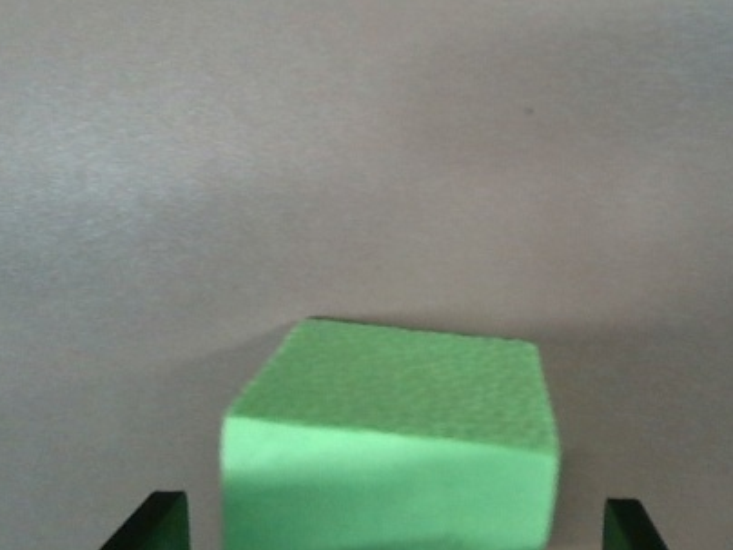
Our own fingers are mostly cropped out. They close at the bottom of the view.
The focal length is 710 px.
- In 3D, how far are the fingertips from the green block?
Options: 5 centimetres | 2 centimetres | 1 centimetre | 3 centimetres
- 5 centimetres
